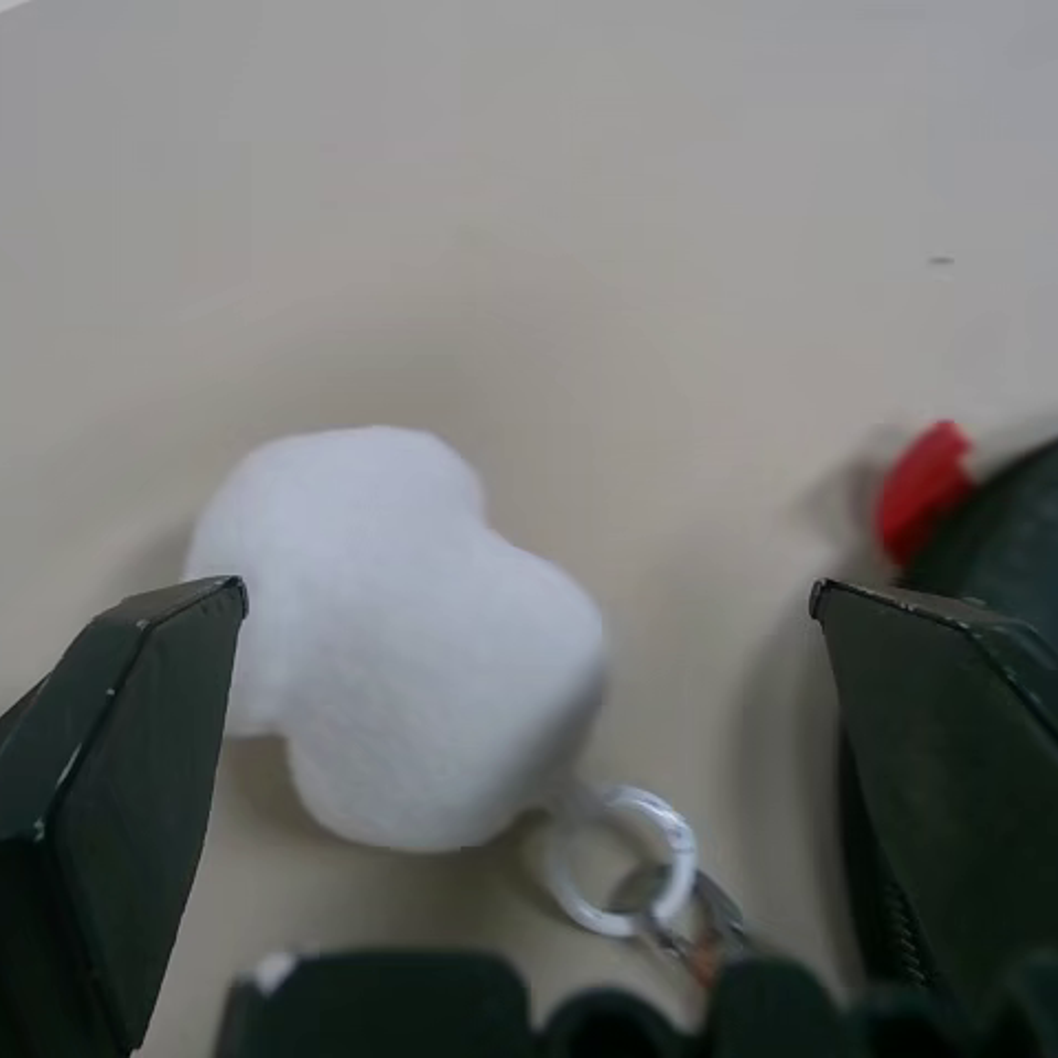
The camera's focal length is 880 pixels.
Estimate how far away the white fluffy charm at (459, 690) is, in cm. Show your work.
Real span ≈ 4.9 cm
Endpoints: (318, 822), (576, 582)
Span in the image = √((576 − 318)² + (822 − 582)²) = 352 px
Distance from the camera = focal length × real span ÷ span in the image = 880 × 4.9 ÷ 352 = 12.2 cm
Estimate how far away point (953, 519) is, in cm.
15.0
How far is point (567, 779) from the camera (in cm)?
13.1
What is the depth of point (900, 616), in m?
0.085
